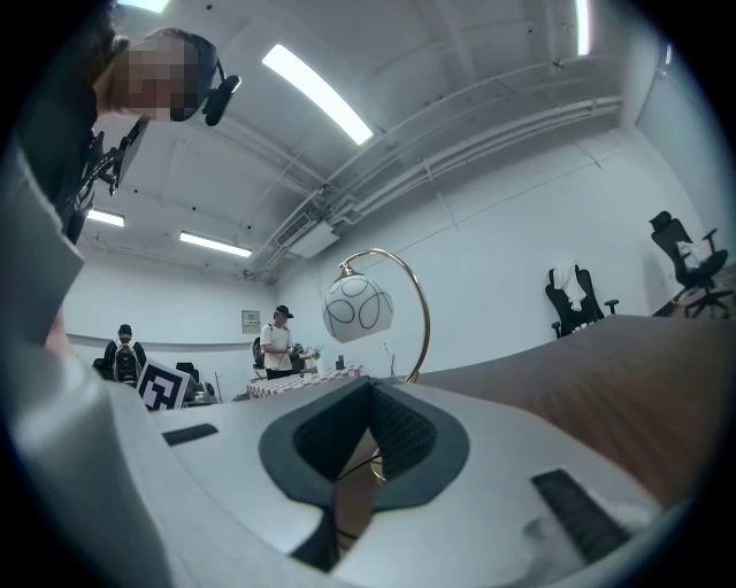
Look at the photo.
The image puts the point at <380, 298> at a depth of 1 ft.
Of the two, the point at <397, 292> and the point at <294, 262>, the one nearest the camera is the point at <397, 292>.
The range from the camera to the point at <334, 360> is 10 ft.
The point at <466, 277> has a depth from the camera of 6 ft.
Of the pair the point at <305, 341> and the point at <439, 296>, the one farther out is the point at <305, 341>.
